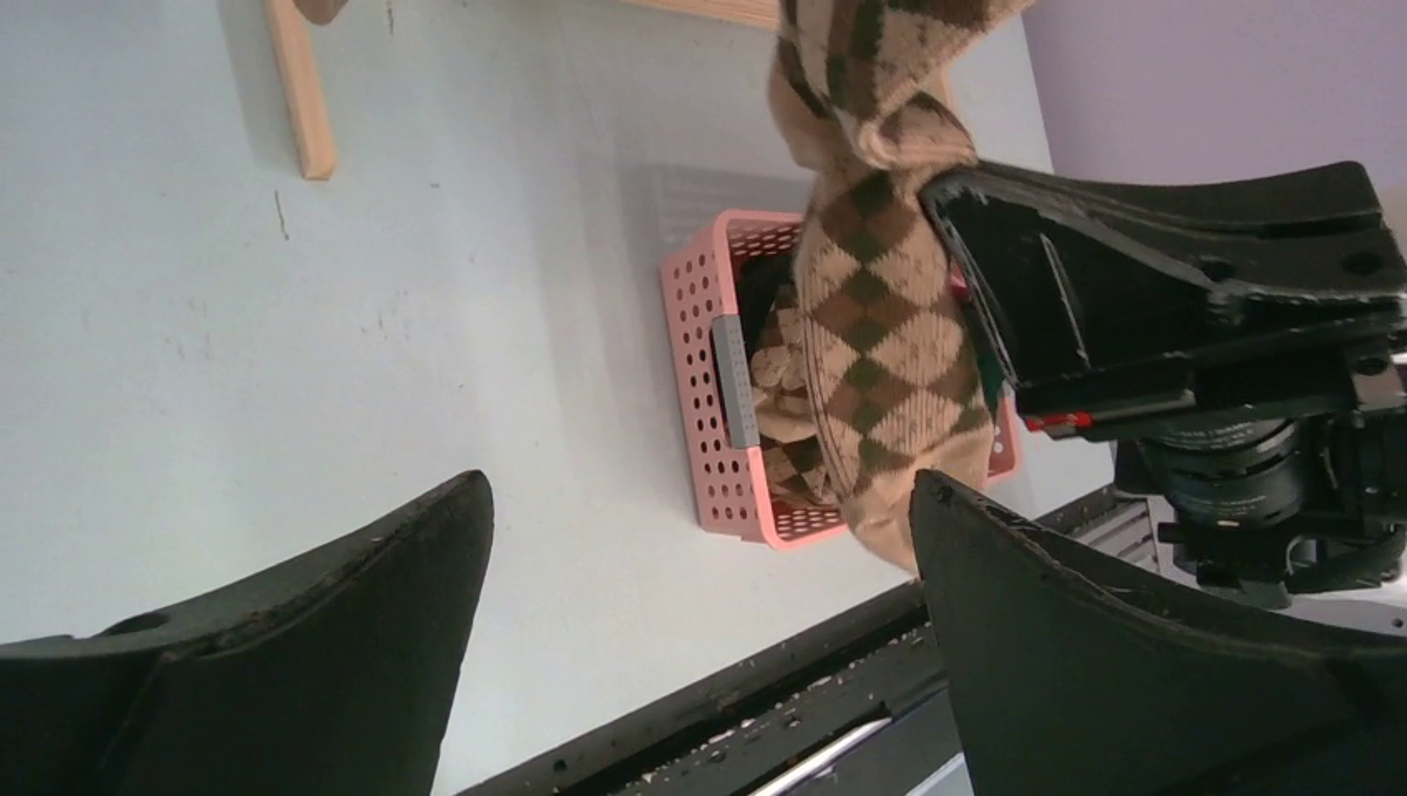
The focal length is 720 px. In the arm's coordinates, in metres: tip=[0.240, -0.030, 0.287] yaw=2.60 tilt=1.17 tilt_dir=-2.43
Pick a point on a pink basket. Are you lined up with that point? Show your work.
Pink basket: pixel (740, 513)
Going straight down, the gripper lands at: (392, 515)
Error right in the picture ≈ 0.188 m
Error up in the picture ≈ 0.002 m
Picture right, in the arm's axes = (cos(yaw), sin(yaw)) = (cos(2.60), sin(2.60)) = (-0.857, 0.516)
Picture up, in the arm's axes = (-sin(yaw), cos(yaw)) = (-0.516, -0.857)
Move = error right × picture right + error up × picture up = 0.188 × (-0.857, 0.516) + 0.002 × (-0.516, -0.857) = (-0.162, 0.095) m
New position = tip + move = (0.240, -0.030) + (-0.162, 0.095) = (0.078, 0.065) m
Distance to move = √((-0.162)² + 0.095²) = 0.188 m
Lined up (within 0.02 m)? 0.188 ≥ 0.02, so no
